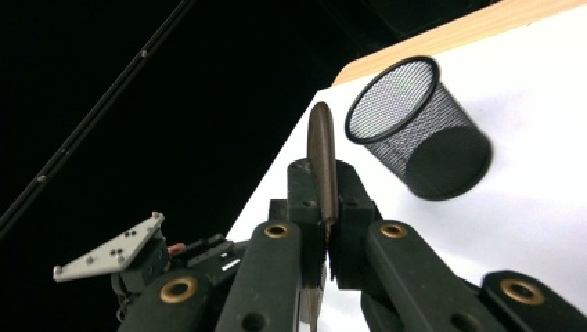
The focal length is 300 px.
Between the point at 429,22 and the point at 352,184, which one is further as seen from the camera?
the point at 429,22

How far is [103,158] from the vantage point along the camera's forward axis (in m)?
1.06

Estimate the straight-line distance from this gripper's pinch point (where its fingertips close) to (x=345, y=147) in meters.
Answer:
0.34

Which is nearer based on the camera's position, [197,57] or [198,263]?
[198,263]

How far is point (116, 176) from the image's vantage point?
1.09 metres

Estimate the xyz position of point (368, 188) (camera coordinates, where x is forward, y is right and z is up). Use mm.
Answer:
(352, 90, -26)

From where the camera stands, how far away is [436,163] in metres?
0.24

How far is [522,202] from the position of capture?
0.711 feet

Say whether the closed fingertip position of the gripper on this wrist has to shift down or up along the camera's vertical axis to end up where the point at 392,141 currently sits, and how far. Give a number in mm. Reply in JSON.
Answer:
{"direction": "up", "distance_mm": 27}

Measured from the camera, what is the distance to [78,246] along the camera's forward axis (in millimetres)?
1043

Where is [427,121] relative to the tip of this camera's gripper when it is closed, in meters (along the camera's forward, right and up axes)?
(0.104, 0.088, 0.041)

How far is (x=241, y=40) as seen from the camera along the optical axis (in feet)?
4.32

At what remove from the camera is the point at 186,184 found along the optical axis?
1214 mm

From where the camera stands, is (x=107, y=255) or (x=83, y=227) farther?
(x=83, y=227)

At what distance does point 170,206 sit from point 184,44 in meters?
0.64

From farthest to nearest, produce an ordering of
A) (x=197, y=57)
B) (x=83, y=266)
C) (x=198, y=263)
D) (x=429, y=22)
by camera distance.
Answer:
(x=429, y=22)
(x=197, y=57)
(x=198, y=263)
(x=83, y=266)

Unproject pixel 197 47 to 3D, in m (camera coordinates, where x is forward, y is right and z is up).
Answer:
(1.211, -0.384, 0.481)

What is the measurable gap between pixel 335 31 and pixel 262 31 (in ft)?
1.19

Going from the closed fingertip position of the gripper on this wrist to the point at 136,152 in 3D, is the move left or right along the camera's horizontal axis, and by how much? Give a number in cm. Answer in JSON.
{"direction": "left", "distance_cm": 59.0}

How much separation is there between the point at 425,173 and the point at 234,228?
402 mm

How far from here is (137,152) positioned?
1119mm

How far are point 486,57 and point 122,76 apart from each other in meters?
1.13

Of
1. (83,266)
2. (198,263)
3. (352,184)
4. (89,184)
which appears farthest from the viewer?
(89,184)

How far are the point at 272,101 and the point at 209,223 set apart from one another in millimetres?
617

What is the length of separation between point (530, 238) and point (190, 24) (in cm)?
129.9

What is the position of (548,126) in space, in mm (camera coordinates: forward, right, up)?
(233, 201, 31)

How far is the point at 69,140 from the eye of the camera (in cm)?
101.0
